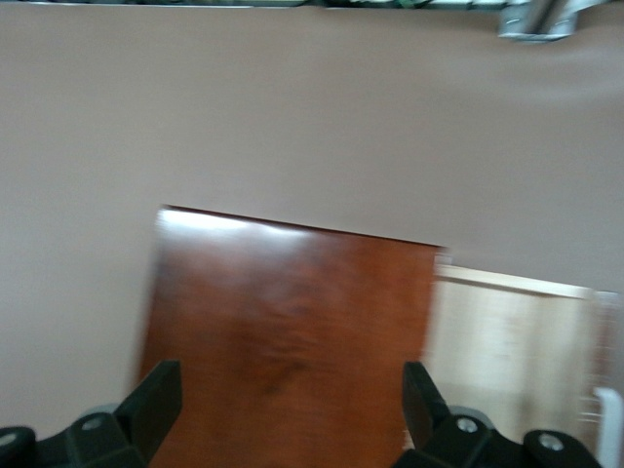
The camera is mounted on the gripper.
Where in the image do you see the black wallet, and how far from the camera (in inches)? Not visible.
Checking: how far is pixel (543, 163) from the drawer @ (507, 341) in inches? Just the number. 9.8
